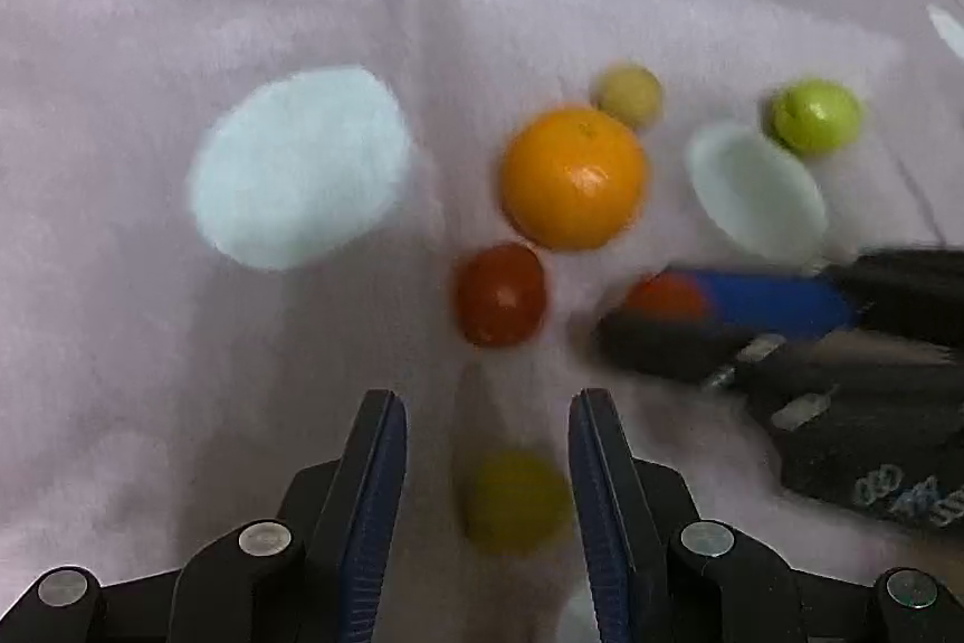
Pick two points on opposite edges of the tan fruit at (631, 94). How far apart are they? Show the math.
Actual size ≈ 2.8 cm
Endpoints: (599, 75), (662, 112)
Apparent size = √((662 - 599)² + (112 - 75)²) = 73 px
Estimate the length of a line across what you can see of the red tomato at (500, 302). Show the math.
Actual size ≈ 2.9 cm
Endpoints: (494, 245), (506, 348)
Apparent size = √((506 - 494)² + (348 - 245)²) = 104 px
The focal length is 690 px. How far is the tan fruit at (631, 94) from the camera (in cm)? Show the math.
Depth = focal length × actual size / apparent size = 690 × 2.8 / 73 = 26.5 cm
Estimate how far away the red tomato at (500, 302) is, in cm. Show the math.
Depth = focal length × actual size / apparent size = 690 × 2.9 / 104 = 19.2 cm
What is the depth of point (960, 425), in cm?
9.7
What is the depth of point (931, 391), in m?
0.112
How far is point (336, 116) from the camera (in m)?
0.201
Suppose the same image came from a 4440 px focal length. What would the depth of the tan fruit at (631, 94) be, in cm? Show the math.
Depth = focal length × actual size / apparent size = 4440 × 2.8 / 73 = 170.3 cm
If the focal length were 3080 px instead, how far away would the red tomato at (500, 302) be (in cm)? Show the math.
Depth = focal length × actual size / apparent size = 3080 × 2.9 / 104 = 85.9 cm
